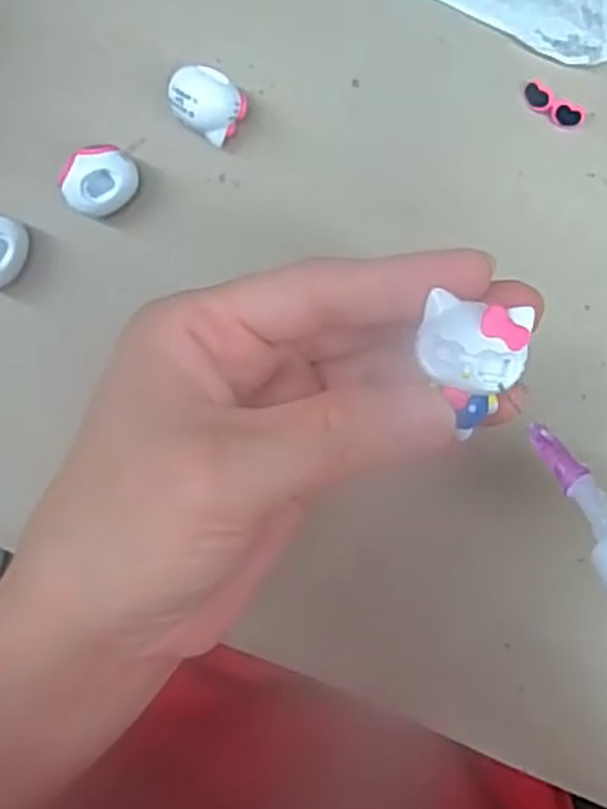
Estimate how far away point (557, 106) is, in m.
0.31
